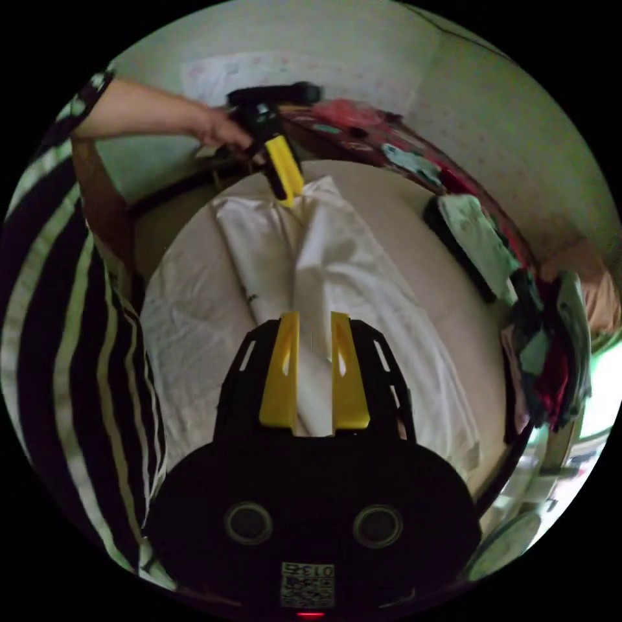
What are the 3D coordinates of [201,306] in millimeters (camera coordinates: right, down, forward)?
(-143, -12, 211)

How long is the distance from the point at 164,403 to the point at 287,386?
0.693 feet

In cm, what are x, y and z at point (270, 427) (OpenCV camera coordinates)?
(-1.5, 4.1, 5.8)

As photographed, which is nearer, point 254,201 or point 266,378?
point 266,378

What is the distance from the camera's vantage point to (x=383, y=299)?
0.827ft

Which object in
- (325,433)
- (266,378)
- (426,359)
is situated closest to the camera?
(266,378)

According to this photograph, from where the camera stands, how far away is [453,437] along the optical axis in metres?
0.196

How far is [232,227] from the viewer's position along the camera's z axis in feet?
0.828

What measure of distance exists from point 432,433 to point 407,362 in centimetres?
11.9

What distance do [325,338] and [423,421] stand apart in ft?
0.613

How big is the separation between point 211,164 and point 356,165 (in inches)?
40.82

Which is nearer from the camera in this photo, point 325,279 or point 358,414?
point 358,414

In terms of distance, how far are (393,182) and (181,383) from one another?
2.102 feet

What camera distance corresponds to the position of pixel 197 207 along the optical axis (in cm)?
110.7

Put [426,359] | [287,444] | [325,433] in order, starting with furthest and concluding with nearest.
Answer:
[426,359] → [325,433] → [287,444]

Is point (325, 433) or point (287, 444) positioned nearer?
point (287, 444)

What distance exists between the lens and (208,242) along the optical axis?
0.798 feet

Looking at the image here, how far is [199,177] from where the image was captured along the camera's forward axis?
1.123 meters

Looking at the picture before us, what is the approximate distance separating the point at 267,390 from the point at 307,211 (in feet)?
0.984

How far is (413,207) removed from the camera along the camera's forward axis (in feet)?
1.204

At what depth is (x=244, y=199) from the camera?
0.272 meters

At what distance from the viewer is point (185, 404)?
0.556 ft

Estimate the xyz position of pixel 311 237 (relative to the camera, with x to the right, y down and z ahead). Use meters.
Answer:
(-0.001, -0.119, 0.263)
